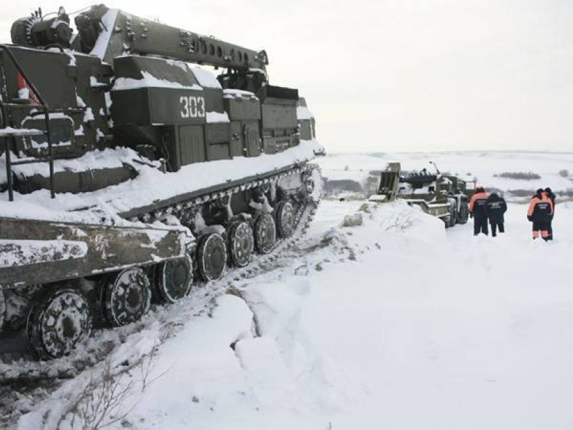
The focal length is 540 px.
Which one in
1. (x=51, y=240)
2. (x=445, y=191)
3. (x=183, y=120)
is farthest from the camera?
(x=445, y=191)

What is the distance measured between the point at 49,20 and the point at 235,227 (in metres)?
4.56

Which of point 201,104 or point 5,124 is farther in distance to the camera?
point 201,104

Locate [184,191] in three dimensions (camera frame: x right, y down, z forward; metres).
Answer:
(-1.49, -0.34, 7.91)

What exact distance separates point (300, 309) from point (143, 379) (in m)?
2.27

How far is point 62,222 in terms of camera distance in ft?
17.6

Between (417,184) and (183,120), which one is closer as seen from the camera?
(183,120)

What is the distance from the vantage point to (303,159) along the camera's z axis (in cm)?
1305

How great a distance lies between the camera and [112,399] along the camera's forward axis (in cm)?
411

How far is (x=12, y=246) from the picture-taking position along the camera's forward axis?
4824mm

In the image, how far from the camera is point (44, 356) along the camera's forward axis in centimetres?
570

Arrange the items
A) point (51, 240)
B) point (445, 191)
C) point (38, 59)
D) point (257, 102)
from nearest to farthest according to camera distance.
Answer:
point (51, 240) < point (38, 59) < point (257, 102) < point (445, 191)

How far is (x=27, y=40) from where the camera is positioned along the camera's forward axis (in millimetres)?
7688

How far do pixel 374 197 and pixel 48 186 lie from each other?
11.8 meters

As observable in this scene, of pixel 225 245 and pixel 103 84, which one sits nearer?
pixel 103 84

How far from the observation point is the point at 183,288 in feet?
27.1

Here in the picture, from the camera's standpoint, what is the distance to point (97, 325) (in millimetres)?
6887

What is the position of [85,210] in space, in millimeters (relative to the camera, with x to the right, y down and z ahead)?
(-2219, -48, 5988)

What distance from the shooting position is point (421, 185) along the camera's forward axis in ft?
61.5

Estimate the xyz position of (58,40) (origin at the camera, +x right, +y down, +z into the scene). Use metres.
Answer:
(-3.16, -2.42, 7.52)

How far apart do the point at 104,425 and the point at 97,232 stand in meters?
2.42

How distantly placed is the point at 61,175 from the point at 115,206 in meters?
0.71

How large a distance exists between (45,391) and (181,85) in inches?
194
